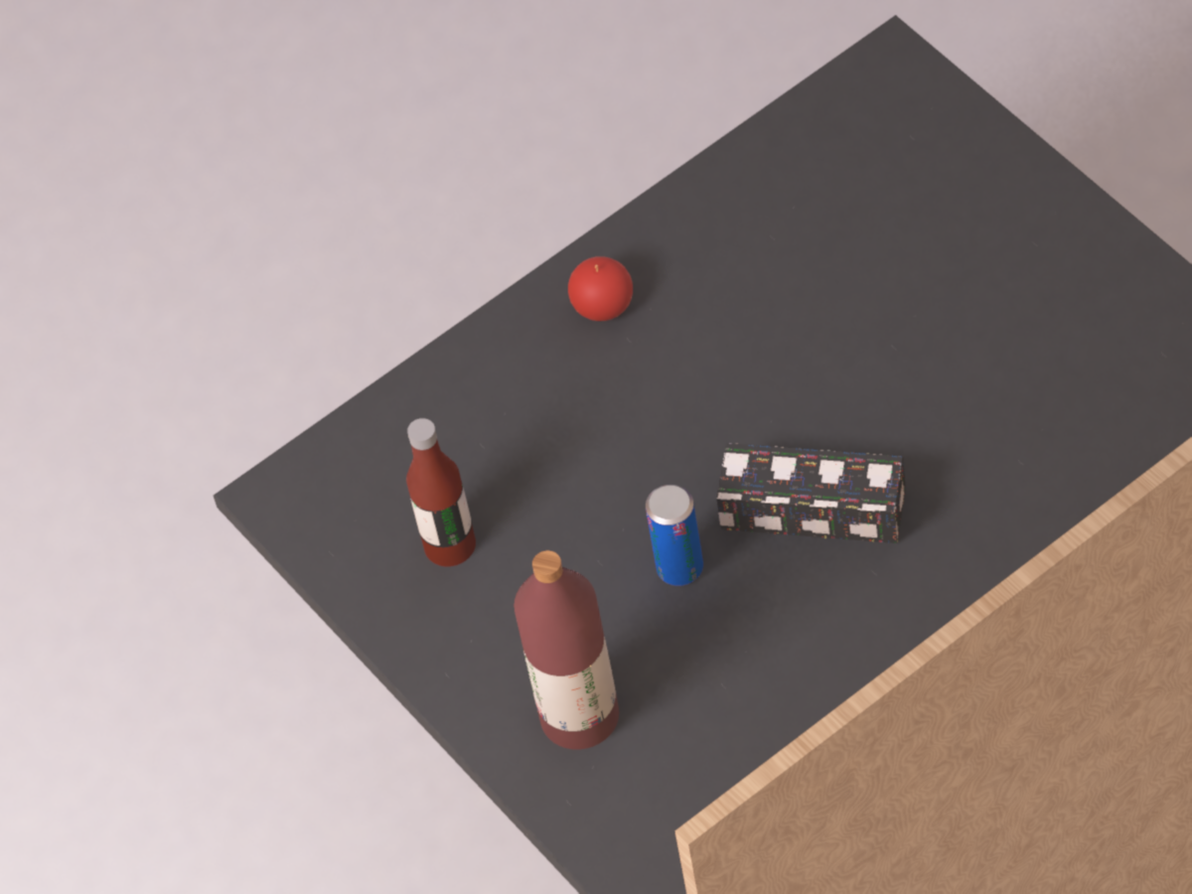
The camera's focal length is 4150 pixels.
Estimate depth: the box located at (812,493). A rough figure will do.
4.6 metres
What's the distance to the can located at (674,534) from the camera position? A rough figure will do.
4.6 metres
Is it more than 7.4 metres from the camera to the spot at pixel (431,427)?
no
